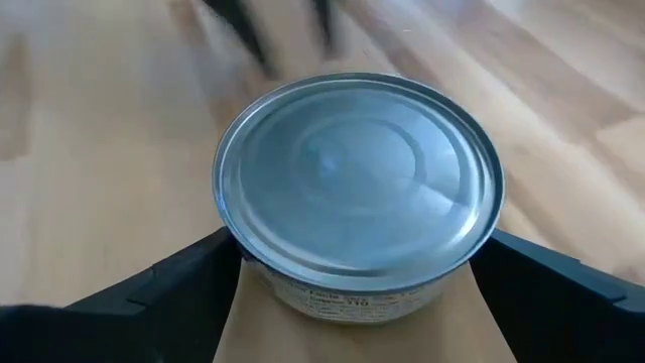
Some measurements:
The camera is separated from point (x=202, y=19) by 208 millimeters.
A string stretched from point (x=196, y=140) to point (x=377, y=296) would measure 113 millimeters.
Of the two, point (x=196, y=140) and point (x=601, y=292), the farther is point (x=196, y=140).
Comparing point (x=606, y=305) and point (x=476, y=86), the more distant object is point (x=476, y=86).
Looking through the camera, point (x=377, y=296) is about 78 millimeters away.
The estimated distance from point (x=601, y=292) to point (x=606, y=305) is 4 millimeters.
